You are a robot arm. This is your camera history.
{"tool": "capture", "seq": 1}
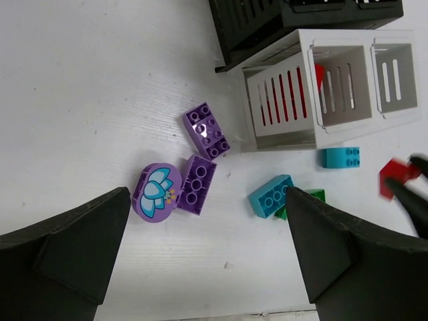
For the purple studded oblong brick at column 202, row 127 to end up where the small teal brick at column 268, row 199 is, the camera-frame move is 8.5 cm to the right, 8.9 cm down and 4.8 cm forward.
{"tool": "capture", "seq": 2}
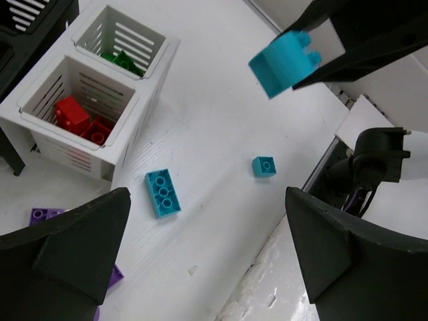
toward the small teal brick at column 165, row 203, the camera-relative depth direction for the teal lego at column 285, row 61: farther
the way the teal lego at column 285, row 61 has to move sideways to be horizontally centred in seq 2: left.
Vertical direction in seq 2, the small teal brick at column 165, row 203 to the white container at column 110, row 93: up.
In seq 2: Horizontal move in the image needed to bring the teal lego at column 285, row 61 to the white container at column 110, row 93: left.
